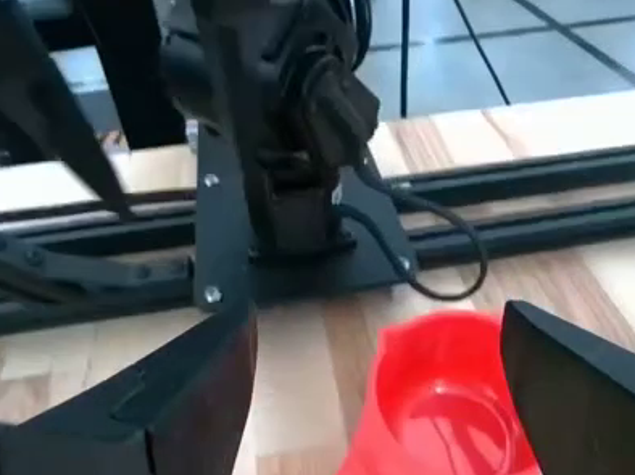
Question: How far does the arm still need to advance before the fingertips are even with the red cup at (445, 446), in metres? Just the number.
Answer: 0.095

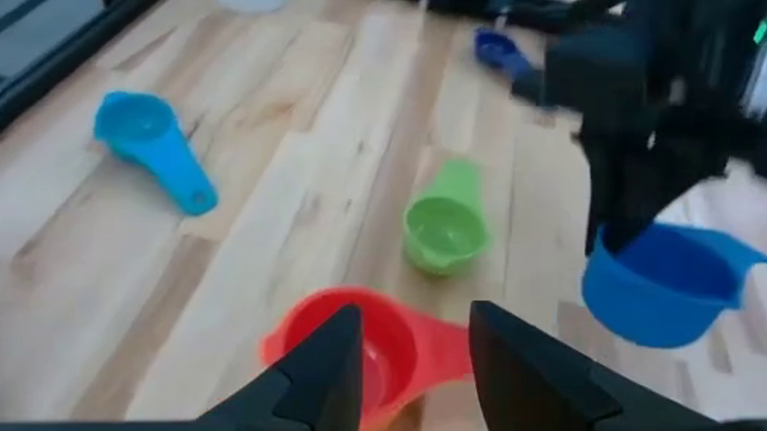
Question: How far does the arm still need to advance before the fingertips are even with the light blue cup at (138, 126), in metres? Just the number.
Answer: 0.335

